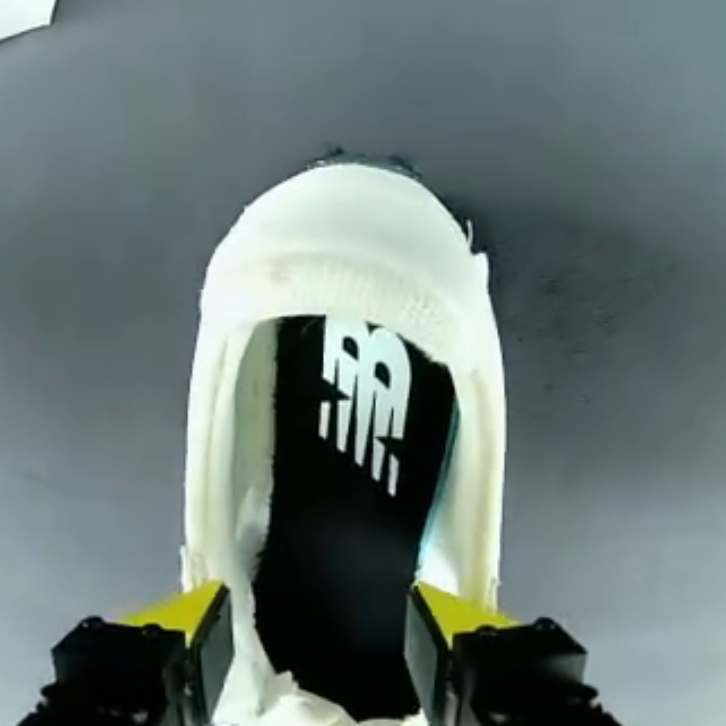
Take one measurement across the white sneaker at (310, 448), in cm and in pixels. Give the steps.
Real size ≈ 7.4 cm
Edges: (189, 445), (503, 453)
Size in pixels = √((503 - 189)² + (453 - 445)²) = 314 px
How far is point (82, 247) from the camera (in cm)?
17.4
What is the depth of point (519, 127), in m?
0.15
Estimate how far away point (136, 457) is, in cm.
20.4
